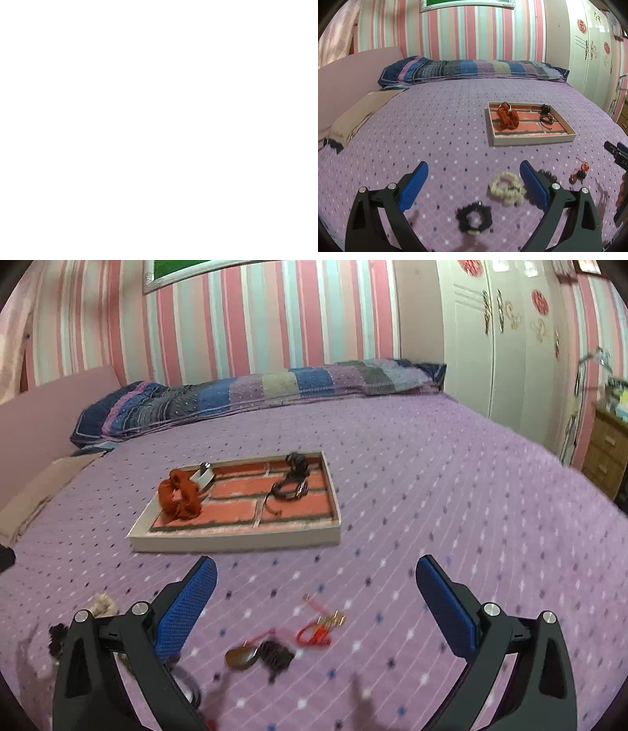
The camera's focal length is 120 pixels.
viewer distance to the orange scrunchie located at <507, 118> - 15.2in
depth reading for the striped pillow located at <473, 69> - 40.6in
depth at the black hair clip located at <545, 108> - 18.6in
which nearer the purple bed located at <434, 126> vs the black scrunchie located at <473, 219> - The black scrunchie
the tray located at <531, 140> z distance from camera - 13.1in
